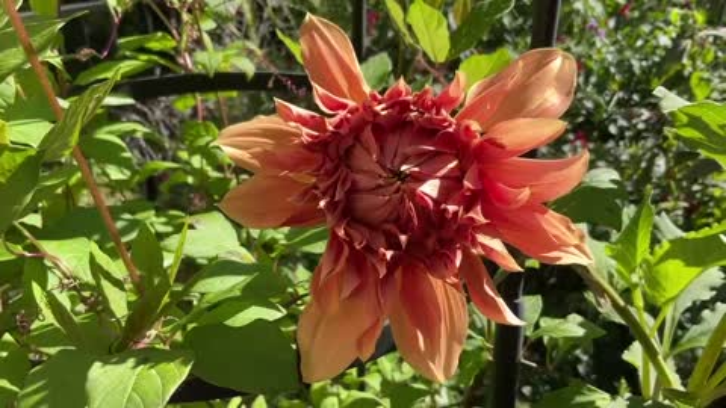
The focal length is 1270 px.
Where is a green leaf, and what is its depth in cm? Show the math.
Pixel: (152, 286)
Edge pixels: (136, 339), (153, 233)
Apparent size = √((153 − 136)² + (339 − 233)²) = 107 px
Physical size ≈ 4.7 cm
Distance = focal length × physical size / apparent size = 1270 × 4.7 / 107 = 55.8 cm
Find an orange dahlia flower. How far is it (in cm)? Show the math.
Pixel: (407, 197)
Edge pixels: (244, 224), (564, 127)
Apparent size = √((564 − 244)² + (224 − 127)²) = 334 px
Physical size ≈ 13.8 cm
Distance = focal length × physical size / apparent size = 1270 × 13.8 / 334 = 52.5 cm
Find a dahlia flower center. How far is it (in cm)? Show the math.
Pixel: (395, 176)
Edge pixels: (394, 100), (398, 251)
Apparent size = √((398 − 394)² + (251 − 100)²) = 151 px
Physical size ≈ 6.2 cm
Distance = focal length × physical size / apparent size = 1270 × 6.2 / 151 = 52.1 cm
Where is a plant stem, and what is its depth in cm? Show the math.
Pixel: (632, 325)
Edge pixels: (578, 265), (679, 387)
Apparent size = √((679 − 578)² + (387 − 265)²) = 158 px
Physical size ≈ 8.1 cm
Distance = focal length × physical size / apparent size = 1270 × 8.1 / 158 = 65.1 cm
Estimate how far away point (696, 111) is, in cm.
59.6
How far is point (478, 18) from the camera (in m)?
0.695
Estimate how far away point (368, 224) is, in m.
0.520
